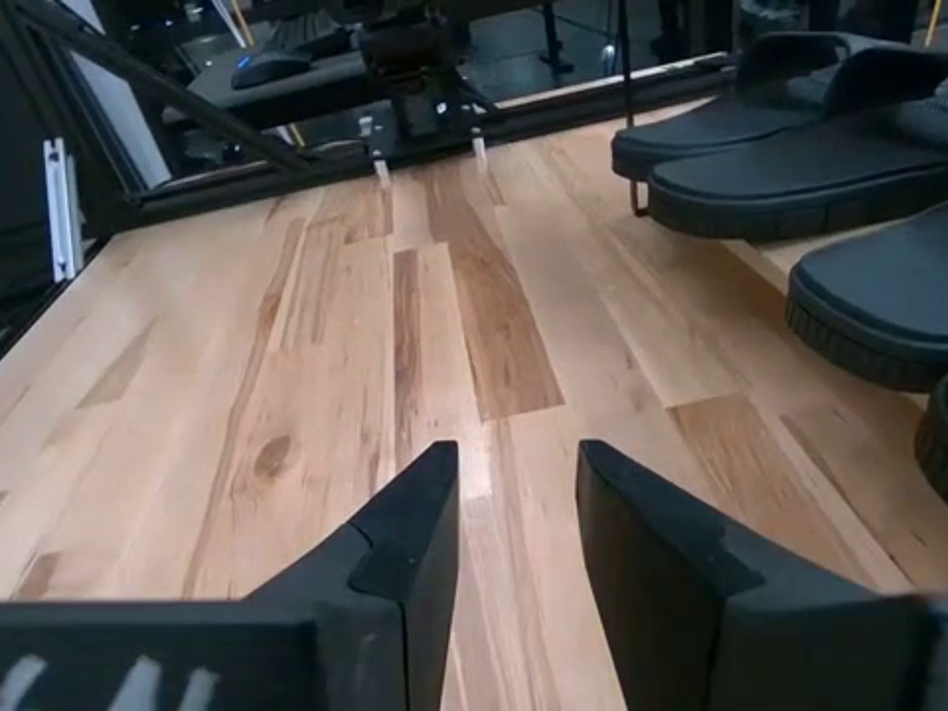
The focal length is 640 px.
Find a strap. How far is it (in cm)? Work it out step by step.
Location: (783, 56)
Edge pixels: (738, 66), (860, 35)
Span in the image = sqrt((860 - 738)**2 + (66 - 35)**2) = 126 px
Physical span ~ 8.4 cm
Distance = focal length * physical span / span in the image = 640 * 8.4 / 126 = 42.7 cm
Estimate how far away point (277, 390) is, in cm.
38.5
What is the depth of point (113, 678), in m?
0.035
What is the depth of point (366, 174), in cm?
70.7
